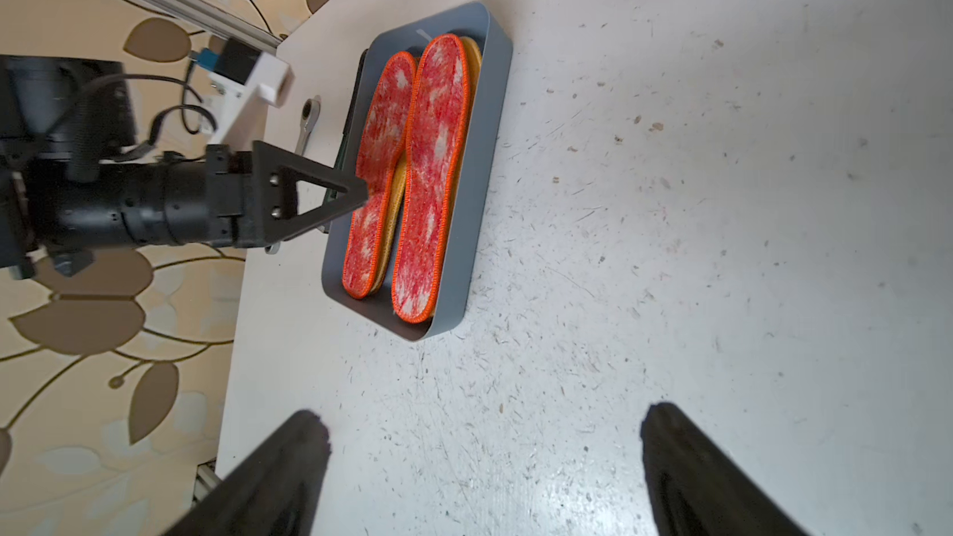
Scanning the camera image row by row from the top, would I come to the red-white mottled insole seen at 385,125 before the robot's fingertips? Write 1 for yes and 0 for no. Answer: 1.
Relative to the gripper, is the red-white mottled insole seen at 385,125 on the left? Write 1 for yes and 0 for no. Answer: 1
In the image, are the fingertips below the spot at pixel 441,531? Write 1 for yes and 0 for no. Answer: 0.
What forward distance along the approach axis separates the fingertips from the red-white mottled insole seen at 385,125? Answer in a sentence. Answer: Along where the gripper points, the separation between its tips and the red-white mottled insole seen at 385,125 is 12.8 in.
